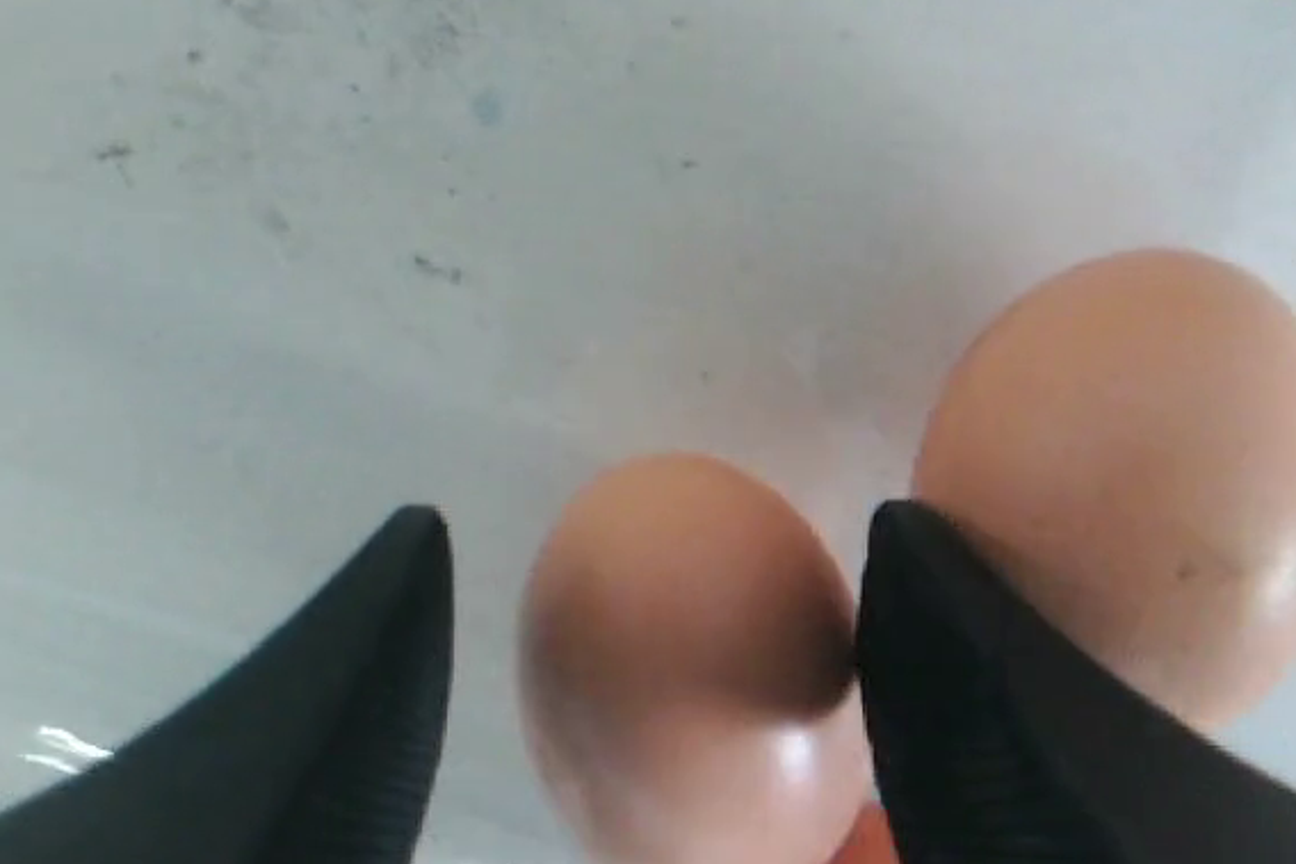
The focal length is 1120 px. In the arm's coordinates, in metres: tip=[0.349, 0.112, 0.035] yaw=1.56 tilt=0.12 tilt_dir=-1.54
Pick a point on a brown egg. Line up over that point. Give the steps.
Brown egg: at (694, 721)
Spot straight below the gripper: (662, 585)
Offset right in the picture ~ 0.005 m
Offset up in the picture ~ -0.006 m
Picture right, in the arm's axes = (cos(yaw), sin(yaw)) = (cos(1.56), sin(1.56)) = (0.011, 1.000)
Picture up, in the arm's axes = (-sin(yaw), cos(yaw)) = (-1.000, 0.011)
Move = offset right * picture right + offset up * picture up = 0.005 * (0.011, 1.000) + (-0.006) * (-1.000, 0.011) = (0.006, 0.005) m
New position = tip + move = (0.349, 0.112) + (0.006, 0.005) = (0.355, 0.117) m
Distance to move = sqrt(0.006**2 + 0.005**2) = 0.008 m
Already lined up (within 0.02 m)? 0.008 < 0.02, so yes
